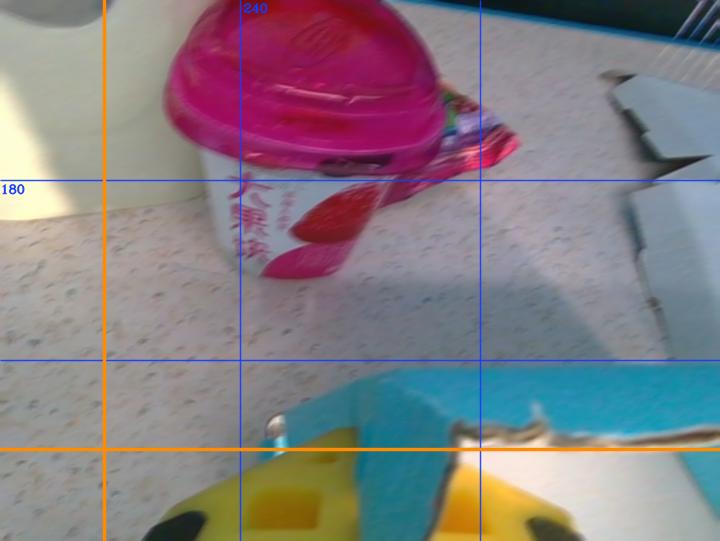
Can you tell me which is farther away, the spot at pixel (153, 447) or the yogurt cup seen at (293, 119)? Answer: the spot at pixel (153, 447)
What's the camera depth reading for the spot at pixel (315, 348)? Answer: ~9.1 inches
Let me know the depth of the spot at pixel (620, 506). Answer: ~7.5 inches
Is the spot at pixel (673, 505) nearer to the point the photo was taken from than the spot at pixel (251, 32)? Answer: no
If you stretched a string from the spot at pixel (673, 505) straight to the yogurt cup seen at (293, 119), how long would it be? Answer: ~7.8 inches
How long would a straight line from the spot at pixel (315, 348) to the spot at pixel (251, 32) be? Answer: ~5.2 inches
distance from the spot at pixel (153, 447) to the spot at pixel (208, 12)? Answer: ~6.2 inches
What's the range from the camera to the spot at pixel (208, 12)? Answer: ~6.7 inches
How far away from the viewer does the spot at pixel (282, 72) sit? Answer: ~6.2 inches
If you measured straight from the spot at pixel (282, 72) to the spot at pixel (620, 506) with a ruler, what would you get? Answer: ~7.8 inches
